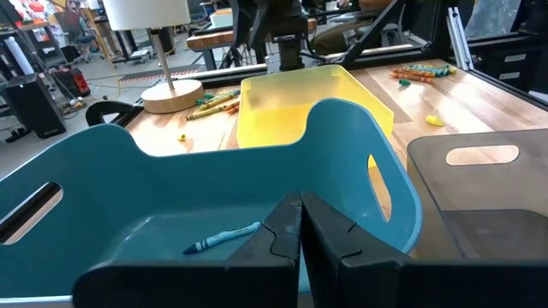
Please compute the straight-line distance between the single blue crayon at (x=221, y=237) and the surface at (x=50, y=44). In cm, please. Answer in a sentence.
The estimated distance from the surface at (x=50, y=44) to the single blue crayon at (x=221, y=237) is 605.2 centimeters.
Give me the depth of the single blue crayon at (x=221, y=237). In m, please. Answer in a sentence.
Along the camera's viewing axis, the single blue crayon at (x=221, y=237) is 0.282 meters out.
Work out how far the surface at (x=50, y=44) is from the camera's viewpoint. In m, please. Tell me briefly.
The surface at (x=50, y=44) is at a depth of 4.616 meters.
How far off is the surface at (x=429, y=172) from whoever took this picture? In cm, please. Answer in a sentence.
Seen from the camera, the surface at (x=429, y=172) lies at a depth of 33.2 centimeters.
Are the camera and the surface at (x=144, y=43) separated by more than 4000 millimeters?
Yes.
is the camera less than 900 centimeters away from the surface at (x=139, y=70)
Yes.
